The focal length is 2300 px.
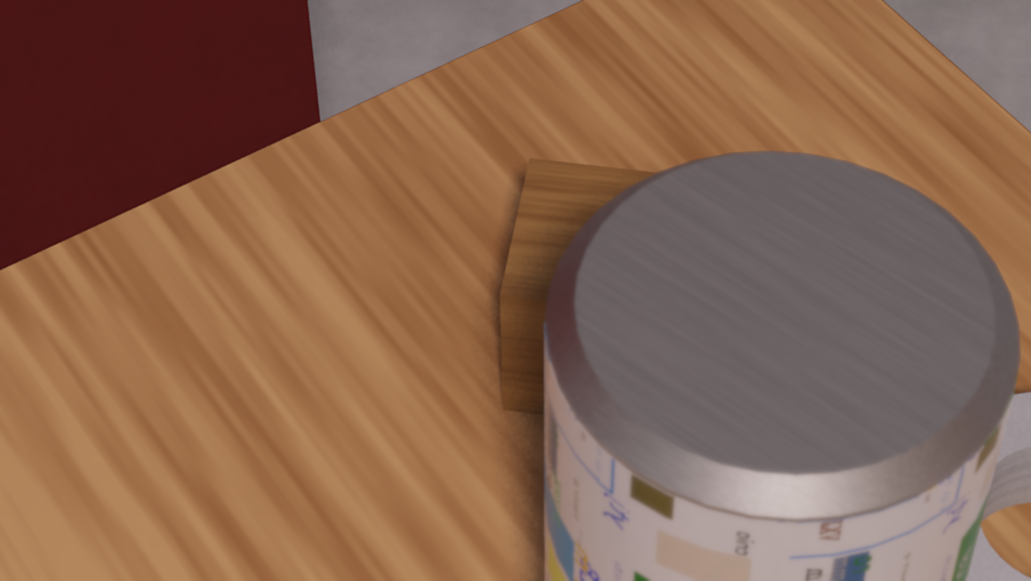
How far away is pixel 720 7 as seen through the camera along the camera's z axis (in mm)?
535

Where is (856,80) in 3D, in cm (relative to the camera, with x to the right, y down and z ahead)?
(7.7, -4.7, 51.9)

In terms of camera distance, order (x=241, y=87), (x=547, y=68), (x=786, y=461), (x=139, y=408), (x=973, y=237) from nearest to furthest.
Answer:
(x=786, y=461) < (x=973, y=237) < (x=139, y=408) < (x=547, y=68) < (x=241, y=87)

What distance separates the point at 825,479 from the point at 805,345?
0.072 feet

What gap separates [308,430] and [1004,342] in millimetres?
179

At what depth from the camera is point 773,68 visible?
522mm

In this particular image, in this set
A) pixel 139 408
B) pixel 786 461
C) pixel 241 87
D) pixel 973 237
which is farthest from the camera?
pixel 241 87

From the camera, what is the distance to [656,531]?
1.024 ft

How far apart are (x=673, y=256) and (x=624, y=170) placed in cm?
13.0

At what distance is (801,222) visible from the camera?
328mm

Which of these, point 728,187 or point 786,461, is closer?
point 786,461

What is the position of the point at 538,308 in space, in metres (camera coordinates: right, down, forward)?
(0.004, 0.003, 0.434)

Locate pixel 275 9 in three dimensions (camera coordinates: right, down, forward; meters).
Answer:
(-0.095, -0.111, 0.908)

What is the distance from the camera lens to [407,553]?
0.438 metres

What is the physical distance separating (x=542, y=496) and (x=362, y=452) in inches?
1.45

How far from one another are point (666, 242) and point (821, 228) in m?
0.022

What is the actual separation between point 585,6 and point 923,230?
0.723 ft

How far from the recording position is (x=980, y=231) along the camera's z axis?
48.9 centimetres

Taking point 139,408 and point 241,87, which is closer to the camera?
point 139,408

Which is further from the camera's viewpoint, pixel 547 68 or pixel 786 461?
pixel 547 68

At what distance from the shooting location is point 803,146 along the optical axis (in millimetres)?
506

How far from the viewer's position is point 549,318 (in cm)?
32.2

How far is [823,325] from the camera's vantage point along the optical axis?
1.037ft
